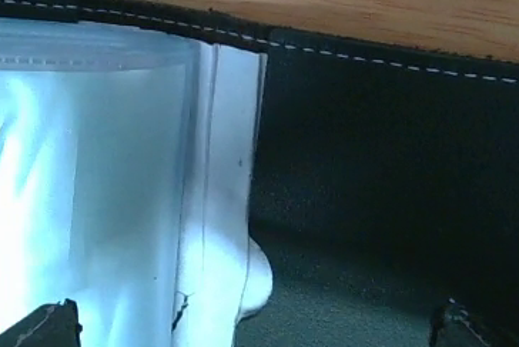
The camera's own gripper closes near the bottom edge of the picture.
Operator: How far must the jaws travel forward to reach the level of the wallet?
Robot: 1.5 centimeters
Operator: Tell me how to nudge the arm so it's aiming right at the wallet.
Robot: right 3.0 centimeters, up 2.1 centimeters
